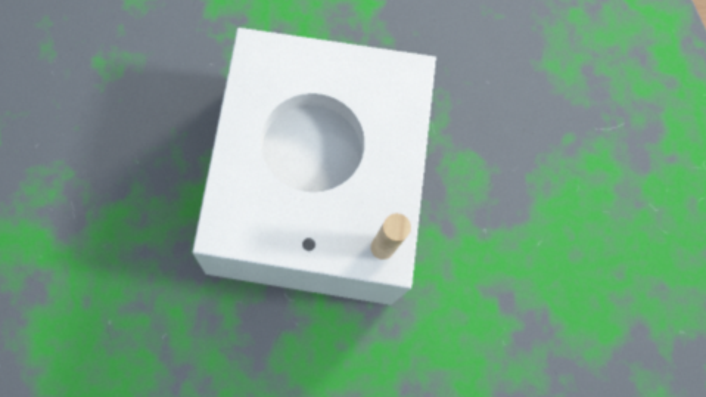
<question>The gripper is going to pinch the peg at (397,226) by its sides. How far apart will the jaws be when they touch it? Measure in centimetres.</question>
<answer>About 1 cm.</answer>
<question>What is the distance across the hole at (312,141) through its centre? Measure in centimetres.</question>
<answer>About 4 cm.</answer>
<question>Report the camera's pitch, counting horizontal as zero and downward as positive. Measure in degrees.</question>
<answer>About 75°.</answer>
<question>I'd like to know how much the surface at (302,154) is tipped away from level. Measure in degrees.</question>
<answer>About 0°.</answer>
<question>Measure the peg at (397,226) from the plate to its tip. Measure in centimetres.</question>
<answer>About 4 cm.</answer>
